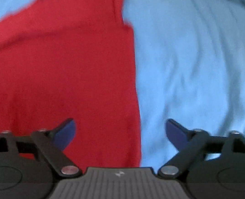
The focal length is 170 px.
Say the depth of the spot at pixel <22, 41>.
~14.0 inches
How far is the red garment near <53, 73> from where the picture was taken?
~11.0 inches
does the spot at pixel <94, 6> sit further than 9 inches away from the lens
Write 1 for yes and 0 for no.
1
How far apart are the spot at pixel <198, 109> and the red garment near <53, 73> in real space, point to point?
~9.7 inches
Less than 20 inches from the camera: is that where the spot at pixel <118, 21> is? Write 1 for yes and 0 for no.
1
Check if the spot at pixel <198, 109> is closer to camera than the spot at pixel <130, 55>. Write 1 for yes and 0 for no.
1
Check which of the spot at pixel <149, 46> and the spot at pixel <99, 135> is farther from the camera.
the spot at pixel <149, 46>
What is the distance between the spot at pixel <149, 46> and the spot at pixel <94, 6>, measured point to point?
~8.0 inches
